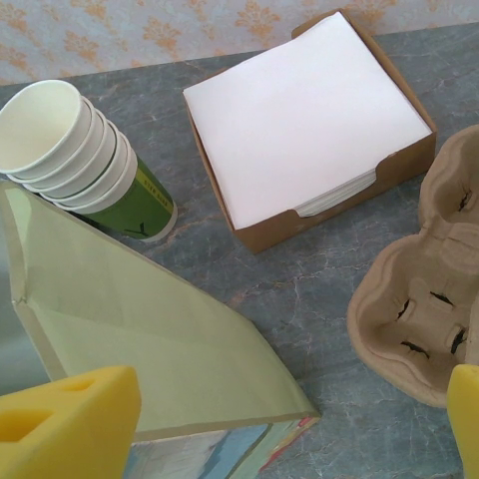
> Is the napkin box seen at x=410, y=162 neither right of the centre nor in the exact middle of the photo?
No
> For the part of the napkin box seen at x=410, y=162 to be kept by the crop, which half of the frame should be trimmed off, left or right?
Left
